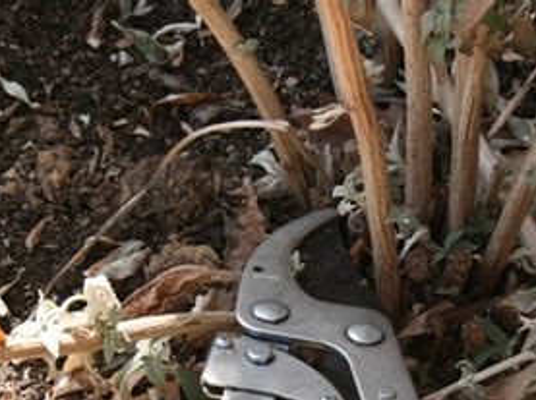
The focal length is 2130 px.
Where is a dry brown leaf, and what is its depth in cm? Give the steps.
Pixel: (175, 288)
Endpoints: (124, 308), (229, 271)
Span in the image = sqrt((229 - 124)**2 + (308 - 271)**2) = 111 px
Real span ~ 7.9 cm
Distance = focal length * real span / span in the image = 2130 * 7.9 / 111 = 151.6 cm
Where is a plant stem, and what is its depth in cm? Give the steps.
Pixel: (467, 134)
Endpoints: (457, 228), (478, 26)
Span in the image = sqrt((478 - 457)**2 + (228 - 26)**2) = 203 px
Real span ~ 14.3 cm
Distance = focal length * real span / span in the image = 2130 * 14.3 / 203 = 150.0 cm
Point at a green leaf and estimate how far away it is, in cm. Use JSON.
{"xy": [194, 393], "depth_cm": 149.8}
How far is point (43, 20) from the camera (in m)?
1.75
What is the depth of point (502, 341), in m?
1.51
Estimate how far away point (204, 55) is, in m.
1.73
